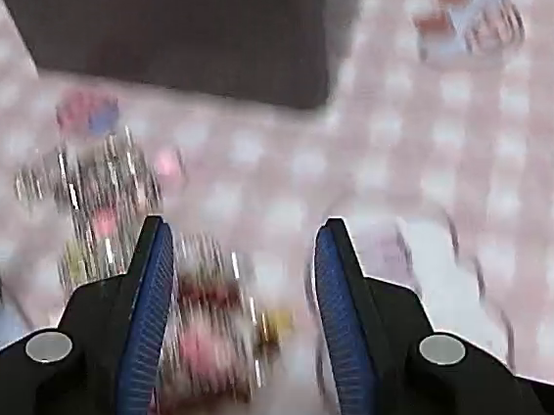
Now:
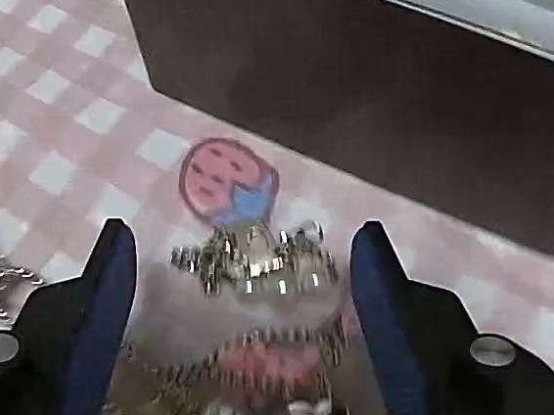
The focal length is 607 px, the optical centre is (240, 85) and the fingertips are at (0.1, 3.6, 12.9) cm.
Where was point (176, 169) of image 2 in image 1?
[55, 117]
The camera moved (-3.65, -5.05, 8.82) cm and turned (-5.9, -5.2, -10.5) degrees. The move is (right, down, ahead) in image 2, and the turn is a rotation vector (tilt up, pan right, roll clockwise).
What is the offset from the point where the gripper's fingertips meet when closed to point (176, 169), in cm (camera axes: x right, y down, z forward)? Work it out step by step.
In image 1: (55, 117)
Lens distortion: small
Without the rotation = (55, 117) rotated by (5.9, 5.2, 10.5) degrees = (116, 26)
Disparity in y = 26 - 169 = -143 px
Pixels from centre = 26 - 85 = -59 px
Depth = (focal length * move down - pixels from centre * move ahead) / disparity = (607 * (-5.05) - (-59) * 8.82) / (-143) = (-3065.35 - (-520.38)) / (-143) = -2544.97 / (-143) = 17.8 cm
Right of the camera = (x - centre x) * depth / focal length = (176 - 240) * 17.8 / 607 = -1.9 cm
Down from the camera = (y - centre y) * depth / focal length = (169 - 85) * 17.8 / 607 = 2.5 cm
From the fingertips = (right, down, depth) - fingertips = (-1.9, 2.5, 17.8) - (0.1, 3.6, 12.9) = (-2.0, -1.1, 4.9) cm
Between the fingers? no
